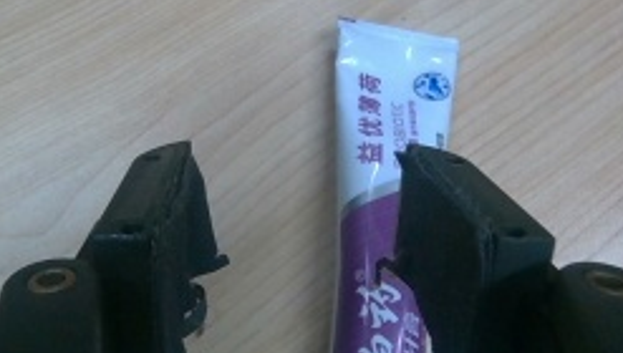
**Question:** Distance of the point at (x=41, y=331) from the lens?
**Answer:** ~60 millimeters

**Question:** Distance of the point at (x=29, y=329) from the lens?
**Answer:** ~60 millimeters

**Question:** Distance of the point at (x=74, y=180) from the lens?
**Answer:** ~186 millimeters

